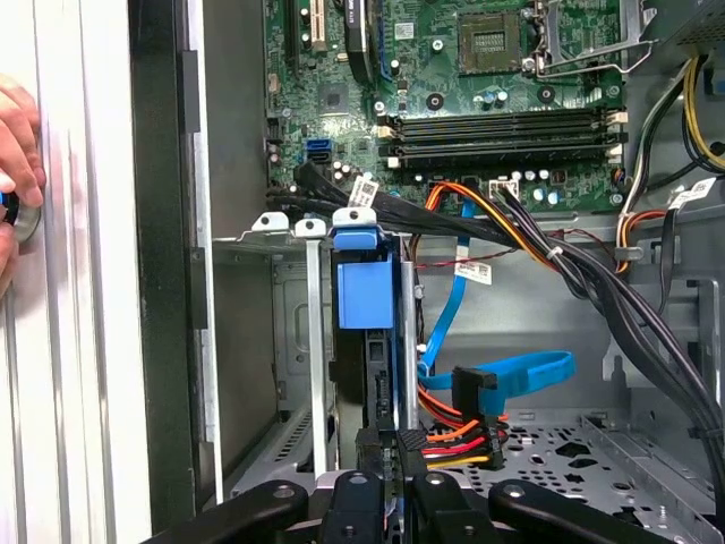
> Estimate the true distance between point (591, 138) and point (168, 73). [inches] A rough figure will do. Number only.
10
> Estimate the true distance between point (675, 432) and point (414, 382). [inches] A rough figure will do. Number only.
7
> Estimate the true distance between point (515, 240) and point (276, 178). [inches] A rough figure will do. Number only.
7
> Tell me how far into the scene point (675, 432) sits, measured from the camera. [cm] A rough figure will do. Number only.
26
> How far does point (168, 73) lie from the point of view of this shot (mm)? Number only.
168
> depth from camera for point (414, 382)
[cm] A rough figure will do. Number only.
19
